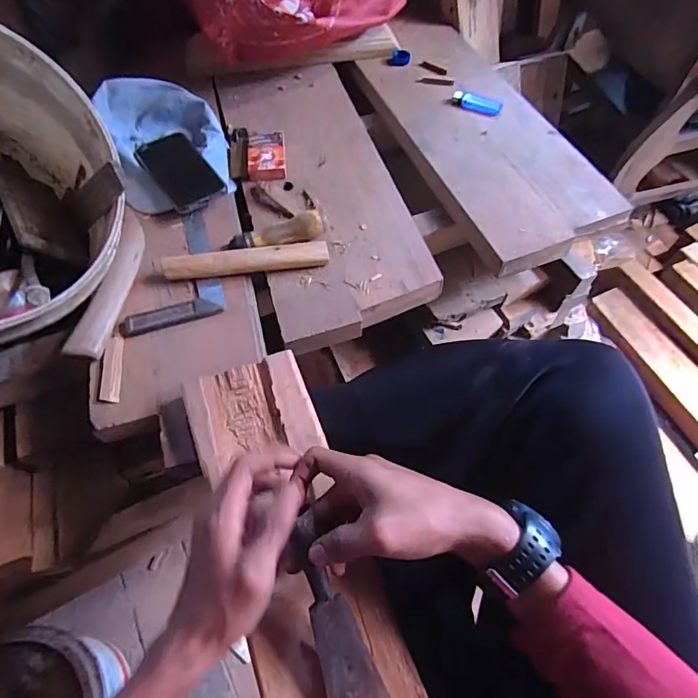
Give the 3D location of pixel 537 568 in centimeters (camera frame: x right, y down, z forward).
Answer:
(12.4, 14.5, 30.1)

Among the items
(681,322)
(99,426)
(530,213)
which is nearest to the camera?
(99,426)

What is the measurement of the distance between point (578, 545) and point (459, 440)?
0.358ft

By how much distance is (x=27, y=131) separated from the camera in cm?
54.5

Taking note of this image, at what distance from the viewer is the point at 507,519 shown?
0.316 m

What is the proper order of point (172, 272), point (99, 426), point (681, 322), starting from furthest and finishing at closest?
point (681, 322) > point (172, 272) > point (99, 426)

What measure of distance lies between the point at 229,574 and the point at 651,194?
1.769m

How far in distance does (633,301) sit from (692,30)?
25.39 inches

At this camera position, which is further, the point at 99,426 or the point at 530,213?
the point at 530,213

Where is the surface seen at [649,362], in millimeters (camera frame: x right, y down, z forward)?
(817, 37, 1241)

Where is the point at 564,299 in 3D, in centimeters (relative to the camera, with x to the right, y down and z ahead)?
(34.6, -7.9, 73.2)

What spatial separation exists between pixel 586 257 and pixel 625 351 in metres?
0.328

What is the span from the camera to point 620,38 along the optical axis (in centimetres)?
121.9

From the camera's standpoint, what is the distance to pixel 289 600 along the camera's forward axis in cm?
37.3

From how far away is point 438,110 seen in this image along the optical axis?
748 millimetres

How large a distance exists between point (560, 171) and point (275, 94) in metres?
0.475

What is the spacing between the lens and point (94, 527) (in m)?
0.598

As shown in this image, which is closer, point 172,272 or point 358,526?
point 358,526

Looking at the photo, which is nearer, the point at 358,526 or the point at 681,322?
the point at 358,526

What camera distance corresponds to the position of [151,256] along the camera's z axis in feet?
1.917

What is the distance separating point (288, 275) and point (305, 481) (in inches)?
11.64

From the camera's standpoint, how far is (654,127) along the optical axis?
116.9 centimetres

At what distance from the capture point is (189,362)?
1.682 ft
